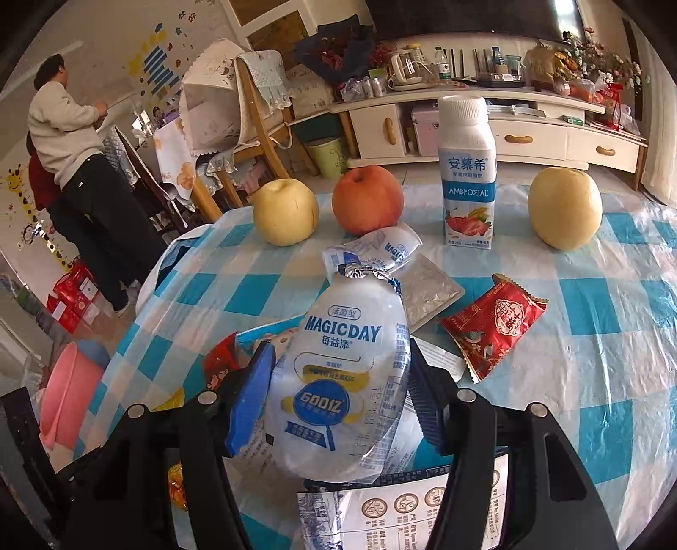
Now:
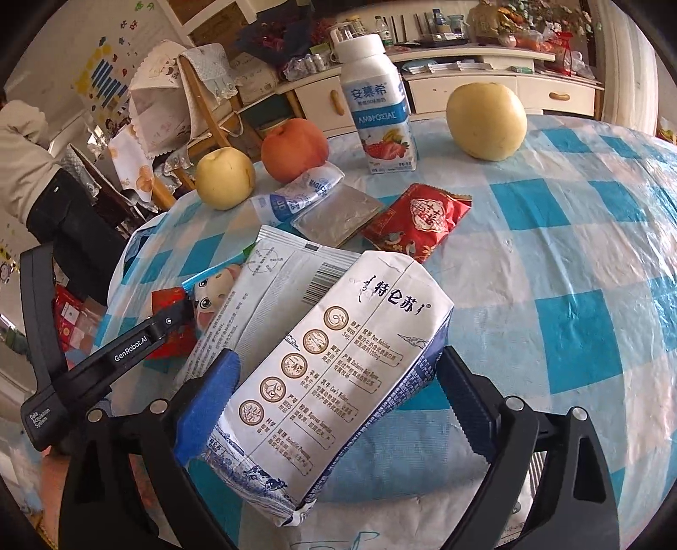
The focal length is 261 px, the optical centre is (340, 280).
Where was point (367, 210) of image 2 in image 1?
[446, 294]
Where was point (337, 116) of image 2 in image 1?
[388, 145]
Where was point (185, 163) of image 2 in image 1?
[229, 166]
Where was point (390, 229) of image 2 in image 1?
[472, 326]
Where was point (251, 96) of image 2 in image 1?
[304, 110]
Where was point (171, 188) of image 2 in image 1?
[211, 190]
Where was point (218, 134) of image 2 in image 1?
[266, 144]
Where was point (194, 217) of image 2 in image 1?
[244, 243]
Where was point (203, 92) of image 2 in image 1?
[257, 99]
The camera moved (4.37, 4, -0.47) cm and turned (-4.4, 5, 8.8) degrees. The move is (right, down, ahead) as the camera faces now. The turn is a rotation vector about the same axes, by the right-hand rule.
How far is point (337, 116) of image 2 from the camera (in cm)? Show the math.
In image 1: (388, 145)
Lens distortion: too large to triangulate
Depth by eye ≈ 115.0 cm
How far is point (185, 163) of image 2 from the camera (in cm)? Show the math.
In image 1: (229, 166)
Lens distortion: too large to triangulate
Depth by eye ≈ 118.1 cm
